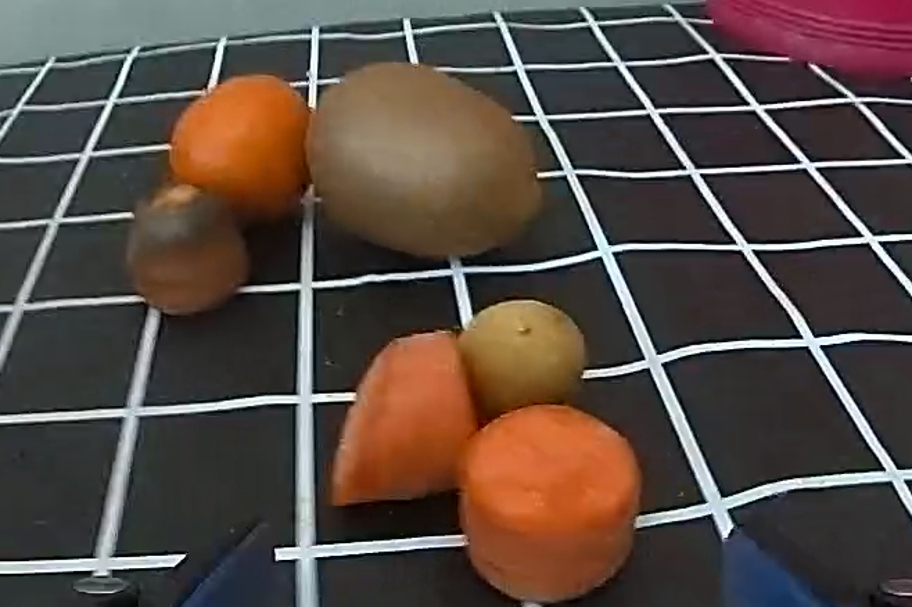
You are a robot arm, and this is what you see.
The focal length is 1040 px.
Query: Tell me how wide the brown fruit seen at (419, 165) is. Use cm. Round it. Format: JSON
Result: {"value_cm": 6}
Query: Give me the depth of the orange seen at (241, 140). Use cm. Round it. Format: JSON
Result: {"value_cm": 27}
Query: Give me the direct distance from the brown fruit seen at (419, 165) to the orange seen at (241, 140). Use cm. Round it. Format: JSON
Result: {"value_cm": 5}
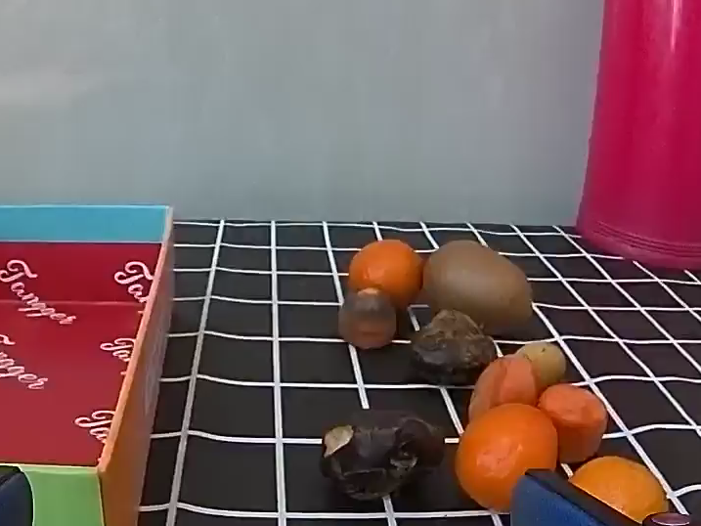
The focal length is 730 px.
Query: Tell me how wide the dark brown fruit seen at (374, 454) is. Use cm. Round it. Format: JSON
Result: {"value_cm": 4}
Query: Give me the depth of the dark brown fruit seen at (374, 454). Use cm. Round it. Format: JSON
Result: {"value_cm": 25}
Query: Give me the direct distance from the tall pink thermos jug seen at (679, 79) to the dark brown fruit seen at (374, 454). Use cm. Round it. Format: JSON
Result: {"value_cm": 40}
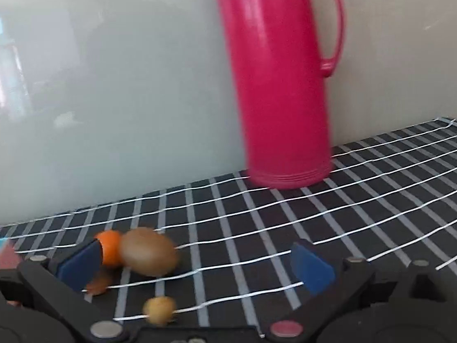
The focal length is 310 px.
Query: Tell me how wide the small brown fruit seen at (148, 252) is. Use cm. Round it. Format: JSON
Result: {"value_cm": 6}
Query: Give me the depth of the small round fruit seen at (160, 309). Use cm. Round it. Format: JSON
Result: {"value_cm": 23}
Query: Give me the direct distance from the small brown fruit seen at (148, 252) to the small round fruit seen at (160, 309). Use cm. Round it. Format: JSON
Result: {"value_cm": 7}
